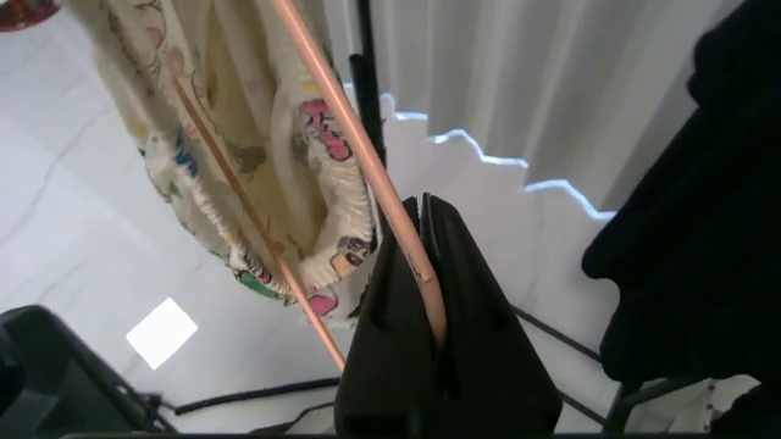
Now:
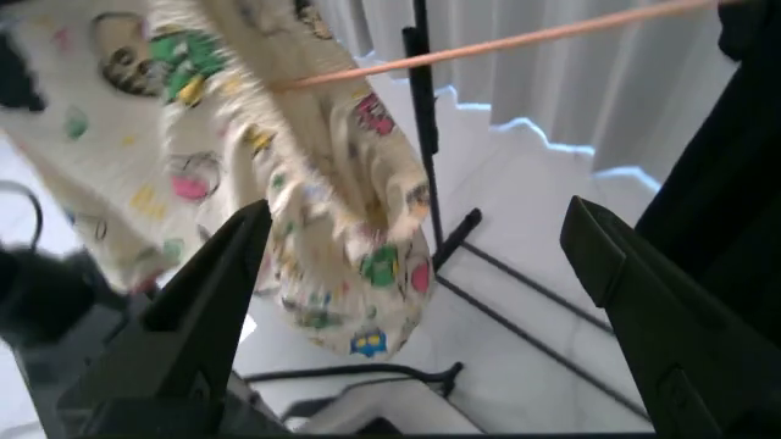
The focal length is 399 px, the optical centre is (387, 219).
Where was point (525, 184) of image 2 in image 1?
[463, 196]
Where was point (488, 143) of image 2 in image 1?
[427, 153]
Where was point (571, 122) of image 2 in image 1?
[505, 136]
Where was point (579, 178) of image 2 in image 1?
[512, 189]
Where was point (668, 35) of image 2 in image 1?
[590, 64]
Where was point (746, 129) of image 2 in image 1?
[658, 179]
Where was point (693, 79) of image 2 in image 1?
[612, 104]
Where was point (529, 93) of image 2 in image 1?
[465, 106]
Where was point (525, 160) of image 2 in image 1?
[462, 171]
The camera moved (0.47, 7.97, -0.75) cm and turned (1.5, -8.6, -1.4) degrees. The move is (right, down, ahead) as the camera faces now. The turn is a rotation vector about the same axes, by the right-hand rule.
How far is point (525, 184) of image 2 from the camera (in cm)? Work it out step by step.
Match in image 1: (463, 196)
Lens distortion: small
Without the rotation = (463, 196) rotated by (-1.5, 8.6, 1.4) degrees = (528, 208)
Parallax in y = 208 - 184 = 24 px
Pixels from centre = 208 - 219 = -11 px
Depth = (focal length * move down - pixels from centre * move ahead) / parallax = (399 * 7.97 - (-11) * (-0.75)) / 24 = (3180.03 - 8.25) / 24 = 3171.78 / 24 = 132.2 cm
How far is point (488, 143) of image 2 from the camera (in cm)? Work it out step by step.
Match in image 1: (427, 153)
Lens distortion: small
Without the rotation = (427, 153) rotated by (-1.5, 8.6, 1.4) degrees = (490, 164)
Parallax in y = 164 - 143 = 21 px
Pixels from centre = 164 - 219 = -55 px
Depth = (focal length * move down - pixels from centre * move ahead) / parallax = (399 * 7.97 - (-55) * (-0.75)) / 21 = (3180.03 - 41.25) / 21 = 3138.78 / 21 = 149.5 cm
